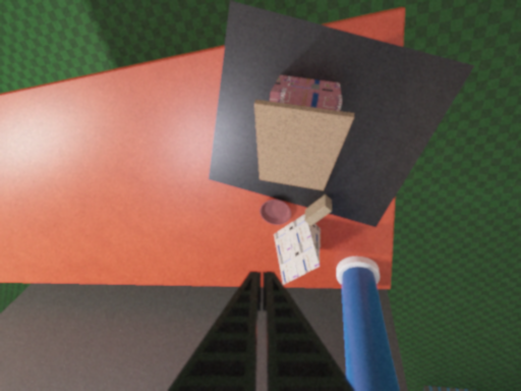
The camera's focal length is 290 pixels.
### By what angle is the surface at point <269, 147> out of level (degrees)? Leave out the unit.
32

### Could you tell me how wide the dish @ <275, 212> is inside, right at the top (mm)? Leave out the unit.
59

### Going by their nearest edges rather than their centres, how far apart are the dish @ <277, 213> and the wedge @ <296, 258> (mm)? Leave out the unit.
20

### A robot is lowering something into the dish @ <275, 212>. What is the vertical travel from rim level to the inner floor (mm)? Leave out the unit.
10

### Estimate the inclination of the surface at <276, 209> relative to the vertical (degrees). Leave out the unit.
90

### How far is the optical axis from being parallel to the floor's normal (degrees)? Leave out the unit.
36

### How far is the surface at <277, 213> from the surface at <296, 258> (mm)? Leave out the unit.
99

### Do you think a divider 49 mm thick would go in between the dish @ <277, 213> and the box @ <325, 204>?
nope

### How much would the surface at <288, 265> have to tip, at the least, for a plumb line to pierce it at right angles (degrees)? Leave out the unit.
65

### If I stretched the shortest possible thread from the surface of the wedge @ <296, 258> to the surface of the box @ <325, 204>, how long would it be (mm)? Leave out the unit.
10

